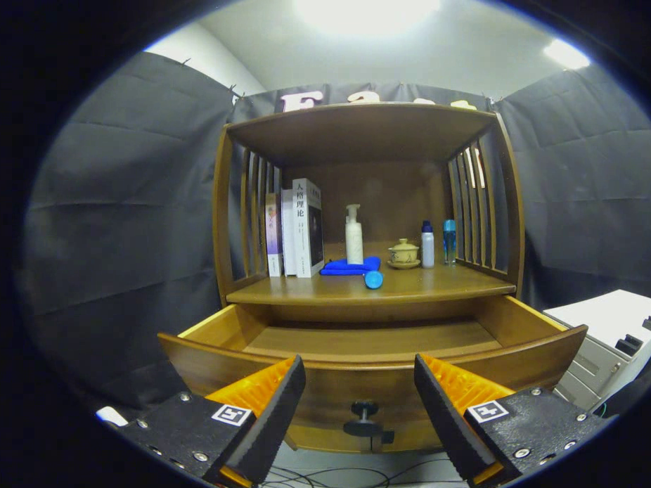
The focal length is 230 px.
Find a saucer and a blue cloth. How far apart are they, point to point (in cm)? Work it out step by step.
Saucer: pixel (416, 262), depth ≈ 58.5 cm
Blue cloth: pixel (338, 268), depth ≈ 57.1 cm
Difference across the image ≈ 20.2 cm
Depth difference = 58.5 - 57.1 = 1.4 cm
Distance = sqrt(difference across the image^2 + depth difference^2) = sqrt(20.2^2 + 1.4^2) = 20.2 cm
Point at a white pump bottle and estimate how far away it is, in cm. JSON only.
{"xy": [353, 227], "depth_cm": 59.6}
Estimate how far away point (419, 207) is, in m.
0.681
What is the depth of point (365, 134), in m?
0.453
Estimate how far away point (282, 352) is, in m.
0.370
